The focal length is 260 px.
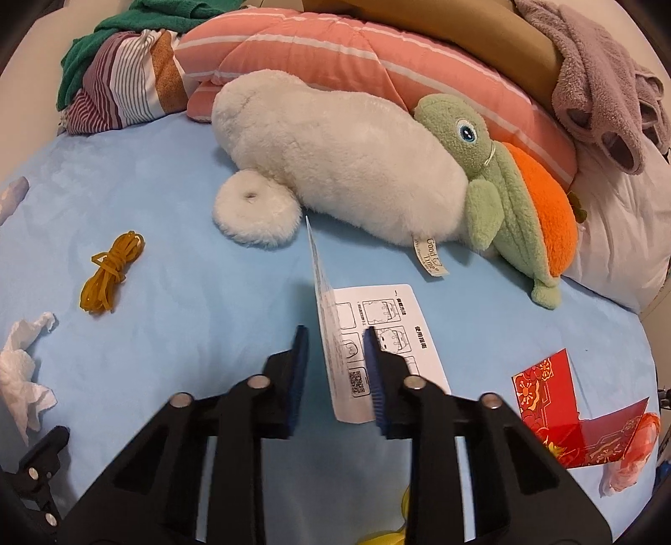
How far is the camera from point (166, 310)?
138 millimetres

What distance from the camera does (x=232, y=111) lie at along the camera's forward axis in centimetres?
19.7

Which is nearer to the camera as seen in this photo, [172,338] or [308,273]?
[172,338]

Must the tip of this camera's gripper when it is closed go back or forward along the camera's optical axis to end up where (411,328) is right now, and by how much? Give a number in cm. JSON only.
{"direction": "forward", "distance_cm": 3.4}

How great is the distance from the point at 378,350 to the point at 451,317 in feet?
0.339

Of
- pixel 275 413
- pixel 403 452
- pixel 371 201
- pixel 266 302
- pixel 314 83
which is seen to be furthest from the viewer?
pixel 314 83

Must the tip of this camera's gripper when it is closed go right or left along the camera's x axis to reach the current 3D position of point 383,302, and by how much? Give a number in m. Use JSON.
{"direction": "right", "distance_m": 0.032}

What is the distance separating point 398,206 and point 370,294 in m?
0.067

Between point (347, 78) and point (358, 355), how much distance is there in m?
0.271

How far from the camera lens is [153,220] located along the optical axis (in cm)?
18.4

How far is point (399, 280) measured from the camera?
7.53 inches

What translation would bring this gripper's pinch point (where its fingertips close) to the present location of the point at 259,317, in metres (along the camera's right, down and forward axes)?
(-0.047, -0.008, 0.021)

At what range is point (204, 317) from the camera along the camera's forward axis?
0.465ft

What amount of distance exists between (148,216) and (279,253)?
13.3 cm

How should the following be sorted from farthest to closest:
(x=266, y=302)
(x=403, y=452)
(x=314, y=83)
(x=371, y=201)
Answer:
(x=314, y=83), (x=371, y=201), (x=266, y=302), (x=403, y=452)

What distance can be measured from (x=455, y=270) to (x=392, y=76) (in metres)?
0.214

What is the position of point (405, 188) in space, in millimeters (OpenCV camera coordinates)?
(50, -58, 174)

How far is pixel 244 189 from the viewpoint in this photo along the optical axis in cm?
19.0

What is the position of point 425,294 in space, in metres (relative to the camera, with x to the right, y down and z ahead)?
(0.069, 0.018, 0.188)

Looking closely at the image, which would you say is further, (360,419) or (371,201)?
(371,201)

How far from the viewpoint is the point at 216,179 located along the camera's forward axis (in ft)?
0.770

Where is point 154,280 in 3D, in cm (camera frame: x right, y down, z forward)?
(-12.6, 0.7, 14.9)

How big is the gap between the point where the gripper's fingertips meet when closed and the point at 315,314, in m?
0.034

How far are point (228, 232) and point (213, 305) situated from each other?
0.060m

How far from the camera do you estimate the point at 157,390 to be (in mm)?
106

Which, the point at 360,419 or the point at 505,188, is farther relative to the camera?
the point at 505,188

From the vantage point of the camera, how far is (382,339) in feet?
0.507
